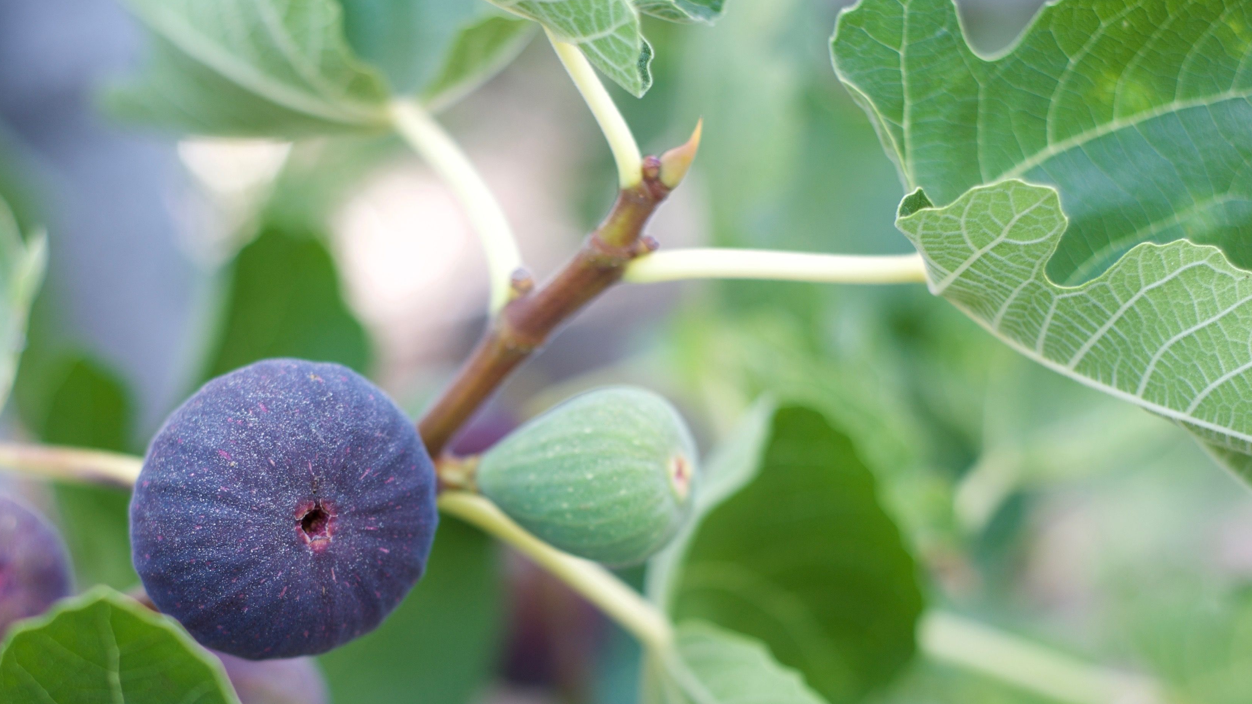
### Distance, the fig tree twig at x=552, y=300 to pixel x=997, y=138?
6.7 cm

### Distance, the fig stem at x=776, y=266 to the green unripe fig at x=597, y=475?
3.8 cm

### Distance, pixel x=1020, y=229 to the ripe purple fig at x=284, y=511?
10.0 cm

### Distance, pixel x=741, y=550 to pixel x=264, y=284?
12.3 cm

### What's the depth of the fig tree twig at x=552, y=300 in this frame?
22.1 cm

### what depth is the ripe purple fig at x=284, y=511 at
19.8 cm

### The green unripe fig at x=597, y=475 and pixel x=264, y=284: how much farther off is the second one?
13.7 cm

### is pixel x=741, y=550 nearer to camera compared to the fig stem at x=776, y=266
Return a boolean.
False

